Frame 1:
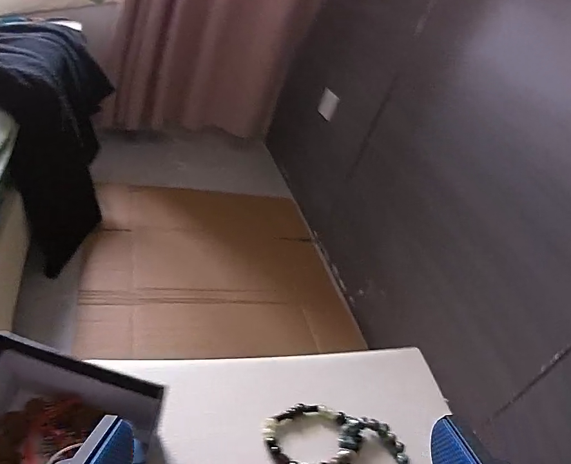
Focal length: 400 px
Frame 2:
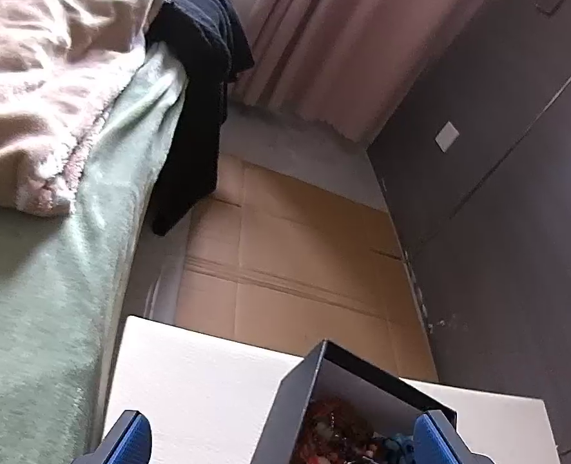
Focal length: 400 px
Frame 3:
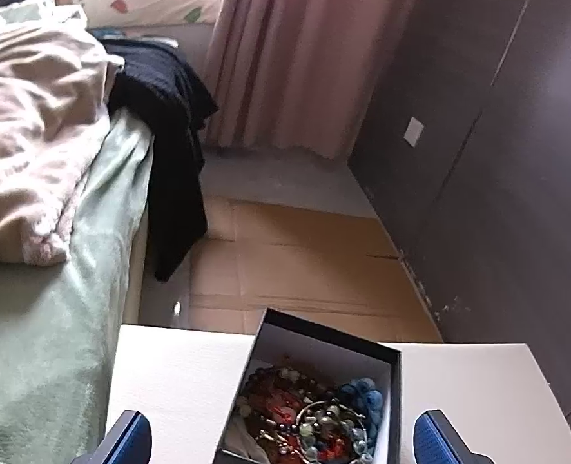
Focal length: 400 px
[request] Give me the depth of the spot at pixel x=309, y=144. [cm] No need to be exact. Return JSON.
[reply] {"estimate_cm": 171}
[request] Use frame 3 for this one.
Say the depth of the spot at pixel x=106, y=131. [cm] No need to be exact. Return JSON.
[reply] {"estimate_cm": 55}
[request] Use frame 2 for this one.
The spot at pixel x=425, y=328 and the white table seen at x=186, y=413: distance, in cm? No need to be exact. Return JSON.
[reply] {"estimate_cm": 101}
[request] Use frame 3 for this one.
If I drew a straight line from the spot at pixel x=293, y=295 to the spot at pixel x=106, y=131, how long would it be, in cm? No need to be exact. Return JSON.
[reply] {"estimate_cm": 67}
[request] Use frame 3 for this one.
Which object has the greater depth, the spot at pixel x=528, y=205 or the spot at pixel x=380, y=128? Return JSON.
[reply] {"estimate": "spot at pixel x=380, y=128"}
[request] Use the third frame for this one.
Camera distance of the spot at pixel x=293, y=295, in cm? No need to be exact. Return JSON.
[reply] {"estimate_cm": 105}
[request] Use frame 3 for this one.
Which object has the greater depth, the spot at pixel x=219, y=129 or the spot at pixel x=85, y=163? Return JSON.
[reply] {"estimate": "spot at pixel x=219, y=129"}
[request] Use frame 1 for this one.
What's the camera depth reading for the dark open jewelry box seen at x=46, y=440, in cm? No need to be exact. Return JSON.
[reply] {"estimate_cm": 17}
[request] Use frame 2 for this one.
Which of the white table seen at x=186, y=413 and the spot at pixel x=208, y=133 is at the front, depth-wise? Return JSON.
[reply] {"estimate": "white table seen at x=186, y=413"}
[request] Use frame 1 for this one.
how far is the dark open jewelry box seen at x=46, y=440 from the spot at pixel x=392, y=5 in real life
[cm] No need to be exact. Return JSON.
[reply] {"estimate_cm": 121}
